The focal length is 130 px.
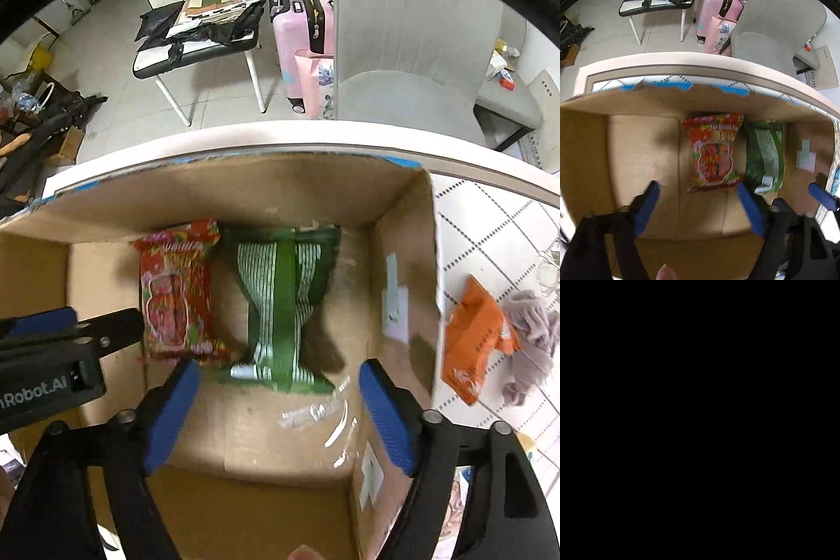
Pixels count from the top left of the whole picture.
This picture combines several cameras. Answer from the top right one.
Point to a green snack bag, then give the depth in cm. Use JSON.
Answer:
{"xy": [765, 157], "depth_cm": 16.5}

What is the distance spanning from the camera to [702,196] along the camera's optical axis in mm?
201

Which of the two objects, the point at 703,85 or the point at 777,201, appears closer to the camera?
the point at 703,85

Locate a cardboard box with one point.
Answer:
(581, 155)

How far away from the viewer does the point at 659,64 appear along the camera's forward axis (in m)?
0.18

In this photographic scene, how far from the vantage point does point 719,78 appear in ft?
0.64

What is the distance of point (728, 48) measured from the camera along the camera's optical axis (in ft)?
2.37

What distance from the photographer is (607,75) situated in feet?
0.55

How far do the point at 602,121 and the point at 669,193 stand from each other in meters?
0.15

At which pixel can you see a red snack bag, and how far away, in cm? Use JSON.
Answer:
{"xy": [714, 152], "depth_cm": 17.2}

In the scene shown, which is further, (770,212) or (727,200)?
(727,200)

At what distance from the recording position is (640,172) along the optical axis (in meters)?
0.18

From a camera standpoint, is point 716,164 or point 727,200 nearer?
point 716,164

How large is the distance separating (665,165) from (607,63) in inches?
8.21

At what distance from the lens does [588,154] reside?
12.7 centimetres

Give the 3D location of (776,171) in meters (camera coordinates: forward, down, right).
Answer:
(0.154, 0.041, 0.105)

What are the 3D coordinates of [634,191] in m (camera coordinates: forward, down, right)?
(0.183, 0.082, -0.107)

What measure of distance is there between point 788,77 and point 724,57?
14.8 cm

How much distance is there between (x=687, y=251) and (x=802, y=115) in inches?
11.19

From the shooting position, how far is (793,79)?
214 mm
